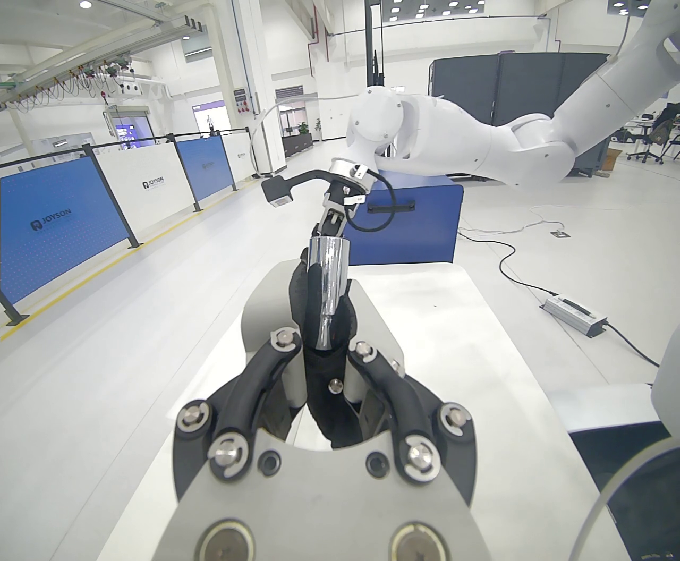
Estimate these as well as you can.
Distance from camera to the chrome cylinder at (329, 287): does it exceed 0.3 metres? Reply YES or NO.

NO

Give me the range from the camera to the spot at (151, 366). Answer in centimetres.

137.2 centimetres

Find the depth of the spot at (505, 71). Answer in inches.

109.6 inches

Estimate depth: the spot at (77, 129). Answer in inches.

180.0 inches

